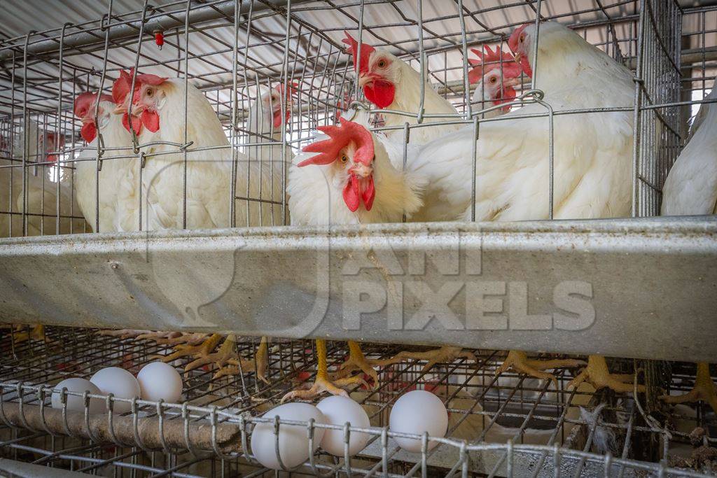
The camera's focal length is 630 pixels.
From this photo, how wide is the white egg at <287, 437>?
about 5 cm
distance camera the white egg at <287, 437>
about 48 cm
